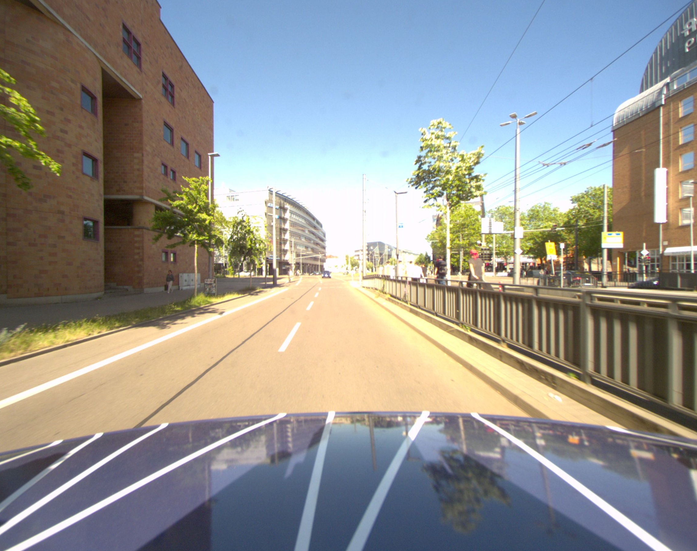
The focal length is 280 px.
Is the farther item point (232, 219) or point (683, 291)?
point (232, 219)

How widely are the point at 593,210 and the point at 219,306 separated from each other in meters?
74.0

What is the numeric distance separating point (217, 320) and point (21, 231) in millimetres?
9989

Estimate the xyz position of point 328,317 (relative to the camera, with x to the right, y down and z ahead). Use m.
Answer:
(-0.74, 1.49, 9.88)

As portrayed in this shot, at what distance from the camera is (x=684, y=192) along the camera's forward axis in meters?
30.3

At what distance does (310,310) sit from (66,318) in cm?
870

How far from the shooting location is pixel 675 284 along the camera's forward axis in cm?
1355

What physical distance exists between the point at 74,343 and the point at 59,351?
0.51 metres

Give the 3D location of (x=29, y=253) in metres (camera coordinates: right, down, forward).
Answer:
(-13.85, -0.97, 11.25)

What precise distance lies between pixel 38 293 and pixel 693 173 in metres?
51.9

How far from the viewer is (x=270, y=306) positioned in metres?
13.7

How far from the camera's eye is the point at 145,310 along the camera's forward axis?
1159 centimetres

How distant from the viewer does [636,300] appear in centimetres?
1178

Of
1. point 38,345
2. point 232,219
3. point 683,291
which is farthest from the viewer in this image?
point 232,219

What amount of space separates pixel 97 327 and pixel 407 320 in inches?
370

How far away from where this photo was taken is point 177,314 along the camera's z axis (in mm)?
11145

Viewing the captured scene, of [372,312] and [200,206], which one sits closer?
[372,312]

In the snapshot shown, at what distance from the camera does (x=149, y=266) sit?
18.3m

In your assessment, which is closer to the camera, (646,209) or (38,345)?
(38,345)

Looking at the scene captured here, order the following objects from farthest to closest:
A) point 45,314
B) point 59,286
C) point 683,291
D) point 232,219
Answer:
point 232,219
point 683,291
point 59,286
point 45,314

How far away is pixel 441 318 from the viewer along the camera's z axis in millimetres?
6723

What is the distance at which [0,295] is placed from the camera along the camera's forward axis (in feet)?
35.1

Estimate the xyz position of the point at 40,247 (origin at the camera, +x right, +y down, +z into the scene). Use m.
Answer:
(-13.67, -1.26, 11.52)
